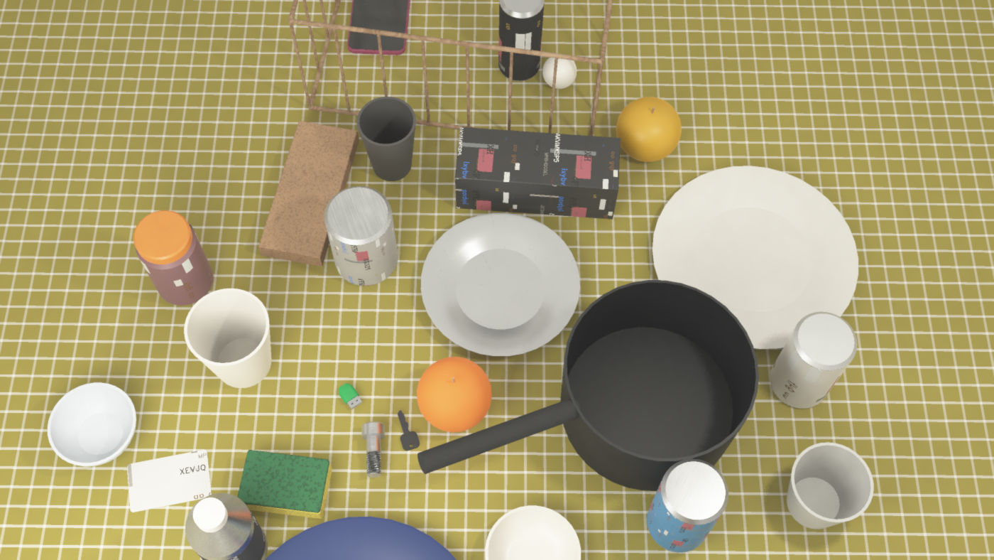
camera-to-plate at column 500, row 284 distance (feet) ... 4.6
pixel column 441, row 273 z-depth (feet) ... 4.6
the bottle at column 225, row 529 distance from viewpoint (feet) ... 3.8
range the cup at column 386, row 129 to pixel column 258, row 407 (feet) ... 1.2
distance from camera to the cup at column 386, row 129 (feet) ... 4.7
pixel column 685, row 227 depth (feet) ... 4.7
pixel column 258, row 407 depth from viewpoint (feet) ... 4.4
range to pixel column 738, row 294 (feet) ... 4.6
